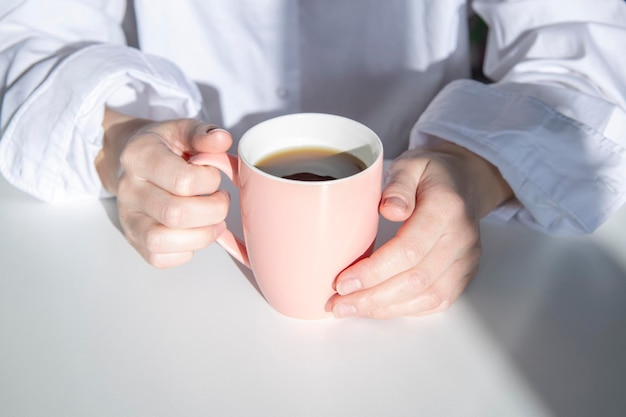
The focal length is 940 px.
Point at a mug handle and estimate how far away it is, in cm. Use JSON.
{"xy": [233, 176], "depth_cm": 56.3}
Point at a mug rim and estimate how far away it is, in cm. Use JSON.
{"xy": [309, 115], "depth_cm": 57.6}
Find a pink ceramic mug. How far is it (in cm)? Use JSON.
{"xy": [303, 211], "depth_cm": 51.4}
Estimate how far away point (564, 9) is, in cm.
73.9
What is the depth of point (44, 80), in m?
0.69
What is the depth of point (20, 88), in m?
0.70
